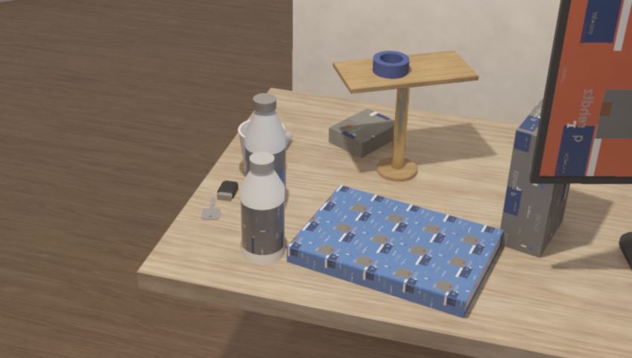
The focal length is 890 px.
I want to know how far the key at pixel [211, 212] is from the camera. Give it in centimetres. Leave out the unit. 121.3
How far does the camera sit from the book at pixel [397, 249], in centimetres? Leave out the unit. 111.3
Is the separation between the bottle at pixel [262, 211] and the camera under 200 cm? yep
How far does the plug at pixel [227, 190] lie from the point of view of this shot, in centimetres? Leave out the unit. 124.4
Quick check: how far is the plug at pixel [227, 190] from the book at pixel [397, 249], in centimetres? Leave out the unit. 27.1
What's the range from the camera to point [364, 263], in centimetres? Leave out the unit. 108.7
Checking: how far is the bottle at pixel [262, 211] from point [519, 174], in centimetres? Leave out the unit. 32.2
